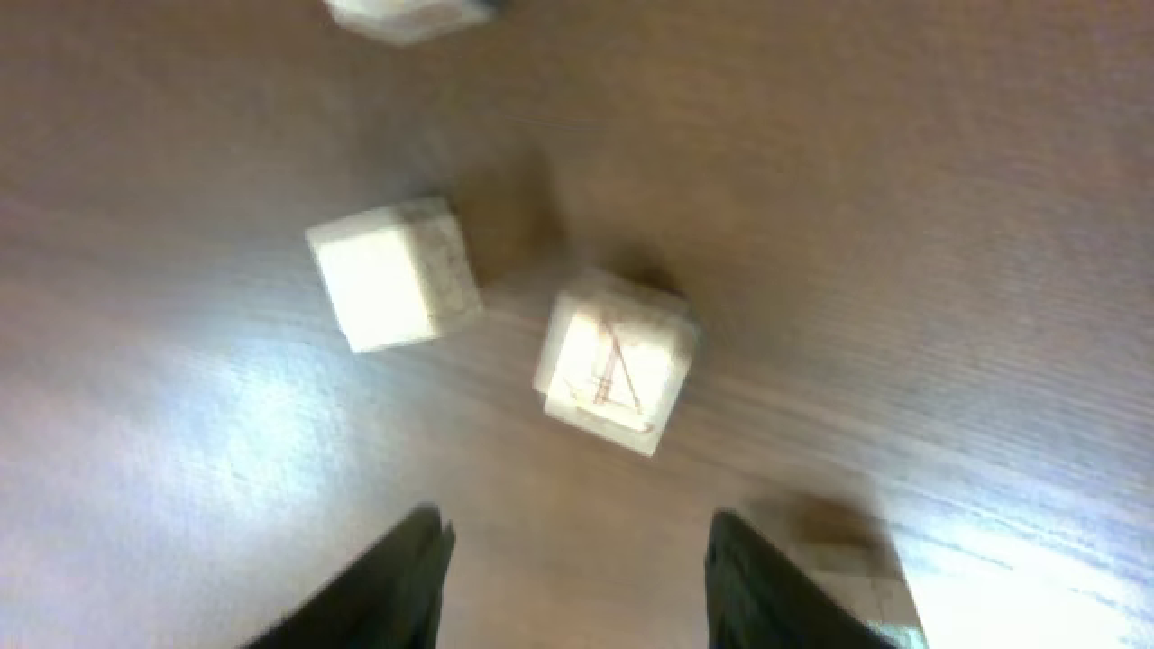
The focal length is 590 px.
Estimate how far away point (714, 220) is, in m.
0.16
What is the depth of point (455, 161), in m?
0.17
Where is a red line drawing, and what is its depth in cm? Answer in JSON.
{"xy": [619, 361], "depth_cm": 14.1}
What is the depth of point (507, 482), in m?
0.20
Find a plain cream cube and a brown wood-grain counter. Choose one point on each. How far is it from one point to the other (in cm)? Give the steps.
Plain cream cube: pixel (392, 273), depth ≈ 15.3 cm
Brown wood-grain counter: pixel (902, 215), depth ≈ 14.4 cm
Offset in the image plane ≈ 13.0 cm
Depth offset = 15.3 − 14.4 = 0.9 cm
Distance = √(offset in the image plane² + depth offset²) = √(13.0² + 0.9²) = 13.0 cm
